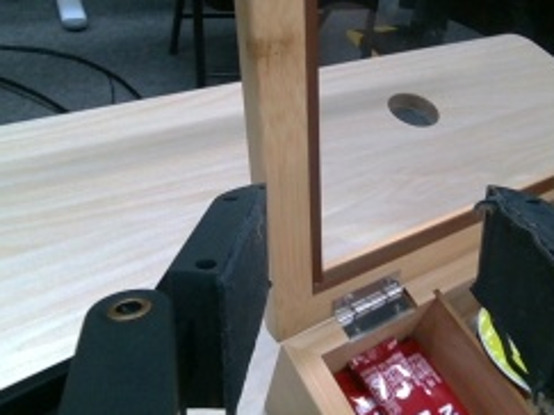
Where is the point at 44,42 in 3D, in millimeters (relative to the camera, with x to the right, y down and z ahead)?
(-666, -478, 1505)

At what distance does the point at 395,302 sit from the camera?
0.225 meters

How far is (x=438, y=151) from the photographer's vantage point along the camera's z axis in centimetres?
22.2

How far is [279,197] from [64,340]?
16.7cm

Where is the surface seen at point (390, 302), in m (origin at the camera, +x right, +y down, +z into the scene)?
(0.053, 0.044, 0.224)

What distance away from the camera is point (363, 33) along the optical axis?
0.580 feet

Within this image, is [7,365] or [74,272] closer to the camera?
[7,365]

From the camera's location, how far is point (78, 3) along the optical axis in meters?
1.598

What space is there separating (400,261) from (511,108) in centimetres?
9.7

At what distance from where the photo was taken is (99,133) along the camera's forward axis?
0.383 meters

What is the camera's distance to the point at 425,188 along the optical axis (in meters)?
0.226

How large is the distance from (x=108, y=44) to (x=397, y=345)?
1.520m

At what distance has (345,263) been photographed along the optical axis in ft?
0.700

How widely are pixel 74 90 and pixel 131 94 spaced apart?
0.472ft

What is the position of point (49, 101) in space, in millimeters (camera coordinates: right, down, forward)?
(-578, -272, 1337)

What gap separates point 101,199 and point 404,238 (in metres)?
0.209

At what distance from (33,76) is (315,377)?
1.432 meters

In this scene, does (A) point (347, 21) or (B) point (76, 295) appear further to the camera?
(B) point (76, 295)

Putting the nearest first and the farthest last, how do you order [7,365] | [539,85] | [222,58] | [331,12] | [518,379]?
[331,12], [518,379], [539,85], [7,365], [222,58]

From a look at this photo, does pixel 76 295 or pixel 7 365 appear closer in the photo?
pixel 7 365

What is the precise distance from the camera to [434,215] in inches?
9.30

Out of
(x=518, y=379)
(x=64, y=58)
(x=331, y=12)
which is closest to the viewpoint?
(x=331, y=12)

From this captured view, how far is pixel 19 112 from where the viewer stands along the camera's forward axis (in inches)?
51.20
